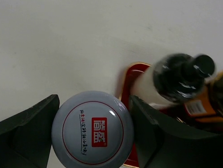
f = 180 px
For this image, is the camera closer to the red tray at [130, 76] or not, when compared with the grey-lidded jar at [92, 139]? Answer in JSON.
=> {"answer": false}
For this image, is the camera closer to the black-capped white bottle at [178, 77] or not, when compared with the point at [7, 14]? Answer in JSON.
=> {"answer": true}
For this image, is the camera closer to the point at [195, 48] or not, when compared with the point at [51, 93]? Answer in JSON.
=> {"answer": false}
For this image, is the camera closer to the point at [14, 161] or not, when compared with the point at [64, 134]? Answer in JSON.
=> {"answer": true}
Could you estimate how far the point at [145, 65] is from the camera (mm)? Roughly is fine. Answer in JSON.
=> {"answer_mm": 307}
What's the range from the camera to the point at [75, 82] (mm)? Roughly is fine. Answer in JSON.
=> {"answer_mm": 294}
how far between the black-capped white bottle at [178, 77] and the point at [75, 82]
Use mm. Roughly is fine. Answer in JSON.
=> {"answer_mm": 167}
